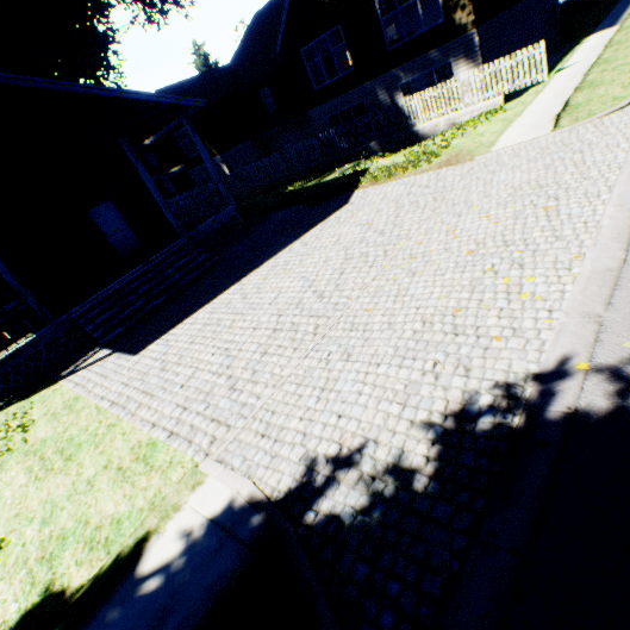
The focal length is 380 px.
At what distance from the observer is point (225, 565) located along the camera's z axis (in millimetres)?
3325

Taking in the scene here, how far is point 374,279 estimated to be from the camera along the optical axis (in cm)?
705

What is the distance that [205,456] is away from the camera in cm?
487

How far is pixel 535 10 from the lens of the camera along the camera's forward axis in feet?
73.9

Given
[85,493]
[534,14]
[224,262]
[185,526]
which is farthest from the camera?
[534,14]

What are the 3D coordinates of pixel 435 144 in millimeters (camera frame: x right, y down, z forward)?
(4200, -5923, 13659)

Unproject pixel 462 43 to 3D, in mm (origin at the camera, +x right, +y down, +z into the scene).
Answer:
(6489, -11898, 17418)

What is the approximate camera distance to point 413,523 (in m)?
3.01

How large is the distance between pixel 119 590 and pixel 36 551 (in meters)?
2.06

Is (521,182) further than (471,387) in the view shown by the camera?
Yes

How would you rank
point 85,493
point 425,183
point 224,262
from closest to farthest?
point 85,493 < point 425,183 < point 224,262

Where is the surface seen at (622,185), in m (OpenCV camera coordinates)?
(4.79, -2.01, 6.06)

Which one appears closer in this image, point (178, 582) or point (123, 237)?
point (178, 582)

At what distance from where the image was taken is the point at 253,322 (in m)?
7.78

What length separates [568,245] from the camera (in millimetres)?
5276

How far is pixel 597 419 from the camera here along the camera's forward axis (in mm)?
3116

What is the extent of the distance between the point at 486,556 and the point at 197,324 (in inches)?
304

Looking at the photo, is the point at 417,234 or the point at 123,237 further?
the point at 123,237

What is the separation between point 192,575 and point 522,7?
28.2 meters

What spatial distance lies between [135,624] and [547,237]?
6750mm

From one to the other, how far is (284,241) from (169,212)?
4448 mm

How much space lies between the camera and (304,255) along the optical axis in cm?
988

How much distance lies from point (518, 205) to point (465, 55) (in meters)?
14.7
